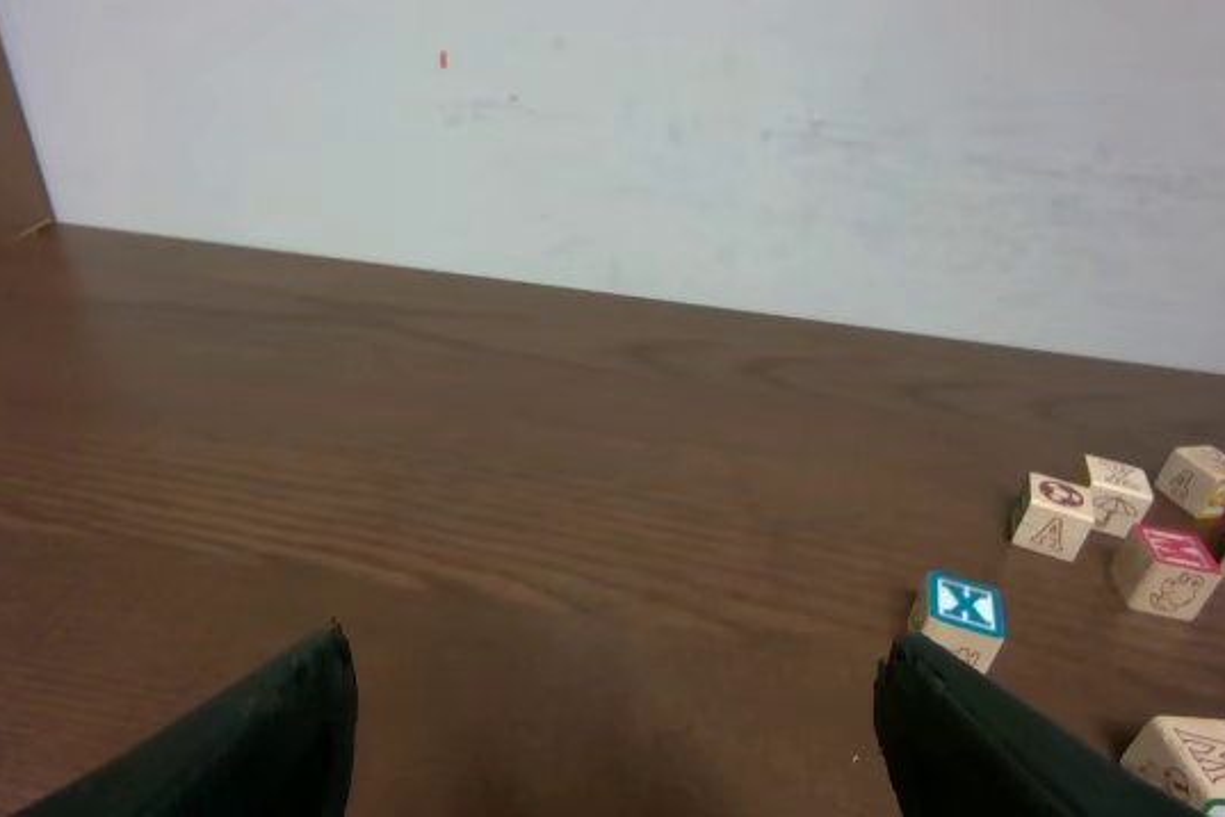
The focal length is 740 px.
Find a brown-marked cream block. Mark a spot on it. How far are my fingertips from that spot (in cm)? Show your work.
Where the fingertips would meet: pixel (612, 669), depth ≈ 9.5 cm
Brown-marked cream block: pixel (1052, 521), depth ≈ 37.0 cm
Ahead = object depth - fingertip depth = 37.0 - 9.5 = 27.5 cm
Right of the fingertips ≈ 21.8 cm
Down from the fingertips ≈ 2.4 cm
Straight-line distance = √(ahead² + right² + down²) = √(27.5² + 21.8² + 2.4²) = 35.2 cm
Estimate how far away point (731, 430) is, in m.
0.458
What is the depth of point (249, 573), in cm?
32.2
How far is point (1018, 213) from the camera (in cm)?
55.1
